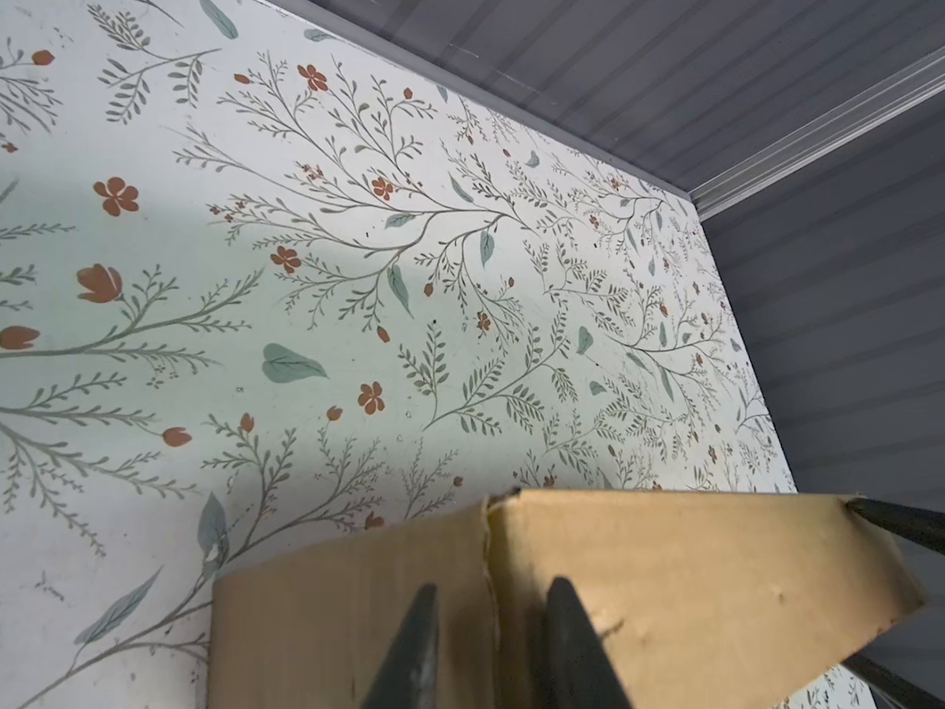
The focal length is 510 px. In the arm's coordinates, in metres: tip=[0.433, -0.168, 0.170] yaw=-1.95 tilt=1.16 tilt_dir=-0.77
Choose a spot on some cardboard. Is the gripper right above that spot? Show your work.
Cardboard: pixel (735, 591)
Going straight down, the gripper lands at: (486, 614)
Error right in the image: about 0.090 m
Error up in the image: about 0.008 m
Image right, in the arm's axes = (cos(yaw), sin(yaw)) = (cos(-1.95), sin(-1.95)) = (-0.370, -0.929)
Image up, in the arm's axes = (-sin(yaw), cos(yaw)) = (0.929, -0.370)
Move = error right * image right + error up * image up = 0.090 * (-0.370, -0.929) + 0.008 * (0.929, -0.370) = (-0.026, -0.087) m
Target = tip + move = (0.433, -0.168) + (-0.026, -0.087) = (0.407, -0.255) m
Length of the move = sqrt((-0.026)^2 + (-0.087)^2) = 0.091 m
Lined up (within 0.02 m)? 0.091 >= 0.02, so no
